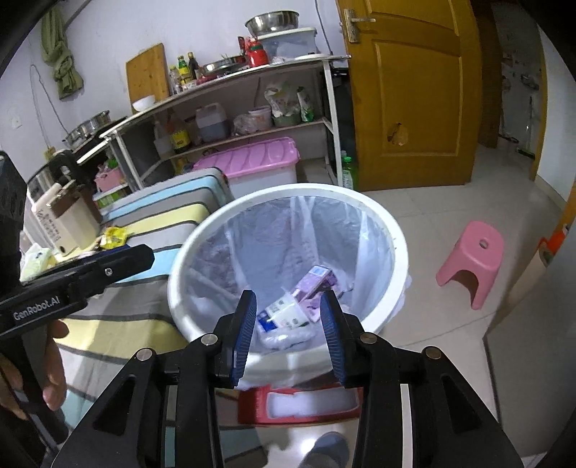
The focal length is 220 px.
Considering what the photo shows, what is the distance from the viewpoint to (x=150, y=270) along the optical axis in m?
0.237

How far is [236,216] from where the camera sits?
0.299 m

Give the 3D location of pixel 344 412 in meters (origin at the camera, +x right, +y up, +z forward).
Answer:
(0.099, -0.287, 0.284)

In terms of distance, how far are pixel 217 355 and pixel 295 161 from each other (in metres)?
0.873

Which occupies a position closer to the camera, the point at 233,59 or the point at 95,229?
the point at 95,229

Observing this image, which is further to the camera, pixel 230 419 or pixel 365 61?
pixel 365 61

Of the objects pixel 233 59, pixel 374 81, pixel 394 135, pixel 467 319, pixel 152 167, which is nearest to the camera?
pixel 467 319

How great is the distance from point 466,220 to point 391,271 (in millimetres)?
1097

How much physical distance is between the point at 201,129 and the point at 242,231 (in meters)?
1.040

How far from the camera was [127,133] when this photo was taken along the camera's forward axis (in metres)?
0.832

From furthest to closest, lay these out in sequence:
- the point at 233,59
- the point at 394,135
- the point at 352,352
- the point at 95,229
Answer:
the point at 394,135 → the point at 233,59 → the point at 95,229 → the point at 352,352

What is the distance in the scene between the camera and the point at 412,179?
1.079 meters

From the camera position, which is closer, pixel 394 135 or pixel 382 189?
pixel 394 135

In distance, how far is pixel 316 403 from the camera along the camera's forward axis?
0.308 m

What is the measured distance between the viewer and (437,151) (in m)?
0.945

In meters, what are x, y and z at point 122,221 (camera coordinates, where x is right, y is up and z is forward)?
(-0.339, 0.042, 0.366)

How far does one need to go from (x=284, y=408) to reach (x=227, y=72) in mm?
1116

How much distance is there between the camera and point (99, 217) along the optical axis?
33.0 centimetres

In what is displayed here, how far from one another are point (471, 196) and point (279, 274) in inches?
53.51

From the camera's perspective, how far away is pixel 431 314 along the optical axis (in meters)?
0.596

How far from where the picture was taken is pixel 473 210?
90.3 centimetres

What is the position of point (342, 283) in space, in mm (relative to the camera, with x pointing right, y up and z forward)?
(88, -65, 331)

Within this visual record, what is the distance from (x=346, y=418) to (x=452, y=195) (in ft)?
4.243
